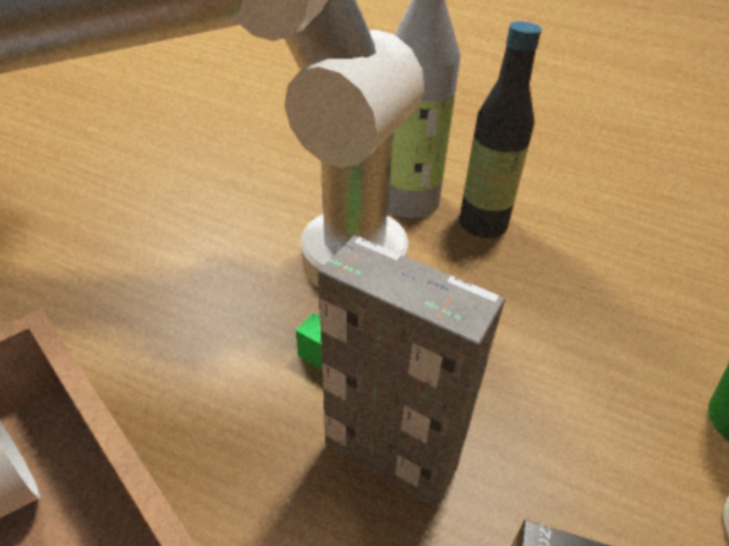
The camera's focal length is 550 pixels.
Which sits further from the lens, the point at column 127, row 88 or the point at column 651, row 26?
=> The point at column 651, row 26.
Tell me the distance from the viewpoint to the bottle at column 439, row 78. I need it in inches. Round it. Spell it out.
=> Twenty-one inches.
Checking: how far is the point at column 492, row 473 from my camera right now, in inches? Round it. Spell it out.
=> Seventeen inches.
Is it the case that the point at column 725, row 132 is closer to the camera than the point at column 25, row 332?
=> No.
